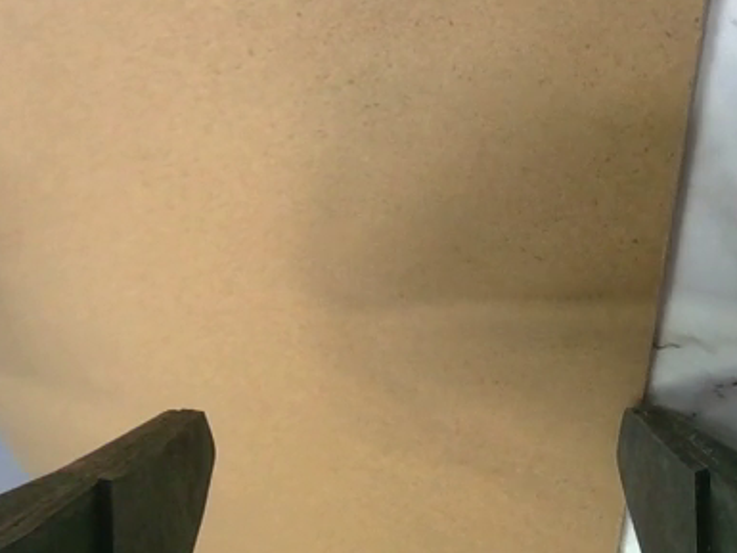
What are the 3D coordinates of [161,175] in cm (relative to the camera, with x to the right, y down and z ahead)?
(-5.0, -2.4, 19.1)

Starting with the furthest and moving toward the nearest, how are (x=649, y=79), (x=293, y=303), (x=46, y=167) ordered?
(x=46, y=167) > (x=293, y=303) > (x=649, y=79)

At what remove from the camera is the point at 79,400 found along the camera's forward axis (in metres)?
0.307

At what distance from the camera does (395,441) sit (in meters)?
0.197

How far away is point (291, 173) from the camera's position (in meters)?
0.164

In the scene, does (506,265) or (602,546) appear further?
(602,546)

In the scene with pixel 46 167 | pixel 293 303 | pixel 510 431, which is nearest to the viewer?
pixel 510 431

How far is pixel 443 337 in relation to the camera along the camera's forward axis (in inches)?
6.44

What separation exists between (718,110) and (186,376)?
185 millimetres

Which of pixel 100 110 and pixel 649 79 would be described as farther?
pixel 100 110

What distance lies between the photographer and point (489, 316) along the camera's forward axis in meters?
0.152

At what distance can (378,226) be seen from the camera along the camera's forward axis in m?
0.157

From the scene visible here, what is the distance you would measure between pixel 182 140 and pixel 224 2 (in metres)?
0.039

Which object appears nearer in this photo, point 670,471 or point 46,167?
point 670,471

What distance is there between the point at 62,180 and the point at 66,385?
0.381 feet

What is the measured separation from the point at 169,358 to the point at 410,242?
11.8cm

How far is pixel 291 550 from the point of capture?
279 mm

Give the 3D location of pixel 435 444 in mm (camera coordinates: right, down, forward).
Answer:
(17, 43, 188)

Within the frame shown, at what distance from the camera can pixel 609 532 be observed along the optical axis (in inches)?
6.58

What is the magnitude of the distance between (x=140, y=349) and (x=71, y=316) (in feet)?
0.104

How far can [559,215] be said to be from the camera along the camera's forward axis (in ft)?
0.422

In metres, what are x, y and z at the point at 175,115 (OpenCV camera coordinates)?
(-0.043, -0.036, 0.175)

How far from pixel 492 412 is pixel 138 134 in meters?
0.106
